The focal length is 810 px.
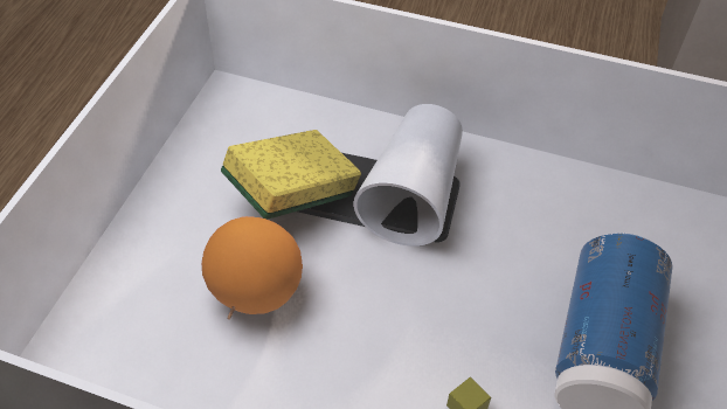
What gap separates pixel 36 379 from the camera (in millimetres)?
475

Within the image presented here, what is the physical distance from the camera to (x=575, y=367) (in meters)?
0.551

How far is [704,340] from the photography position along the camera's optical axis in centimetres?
62.9

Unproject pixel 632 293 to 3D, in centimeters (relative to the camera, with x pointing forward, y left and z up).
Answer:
(57.4, -18.8, -6.3)

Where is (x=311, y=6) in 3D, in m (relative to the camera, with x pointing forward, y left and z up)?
(0.710, 0.046, 0.175)

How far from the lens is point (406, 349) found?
61.6cm

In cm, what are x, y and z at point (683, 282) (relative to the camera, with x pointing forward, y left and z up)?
(66.3, -25.7, -6.3)

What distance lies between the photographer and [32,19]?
204.3cm

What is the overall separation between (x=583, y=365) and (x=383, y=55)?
326 millimetres

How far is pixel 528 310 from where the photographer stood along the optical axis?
642mm

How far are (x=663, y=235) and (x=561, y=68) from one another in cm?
16.6

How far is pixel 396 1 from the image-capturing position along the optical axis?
6.951 feet

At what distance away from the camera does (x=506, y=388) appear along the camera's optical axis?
23.55 inches

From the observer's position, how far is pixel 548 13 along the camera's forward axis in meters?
2.100
